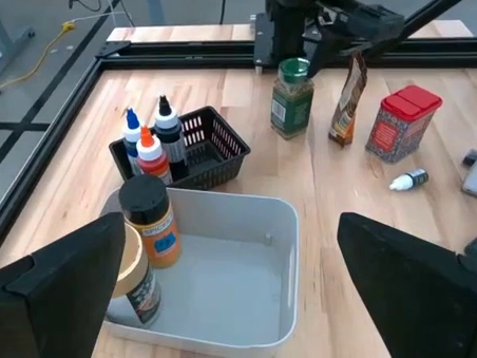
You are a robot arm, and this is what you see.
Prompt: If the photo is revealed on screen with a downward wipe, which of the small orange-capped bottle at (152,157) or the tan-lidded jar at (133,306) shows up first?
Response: The small orange-capped bottle.

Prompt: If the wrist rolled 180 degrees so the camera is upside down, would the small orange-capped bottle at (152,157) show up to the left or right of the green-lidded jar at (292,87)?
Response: Right.

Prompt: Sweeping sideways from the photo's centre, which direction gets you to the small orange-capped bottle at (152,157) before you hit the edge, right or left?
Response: Left.

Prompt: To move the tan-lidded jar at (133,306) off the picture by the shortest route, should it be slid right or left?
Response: Left.

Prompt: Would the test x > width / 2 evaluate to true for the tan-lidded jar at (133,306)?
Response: No.

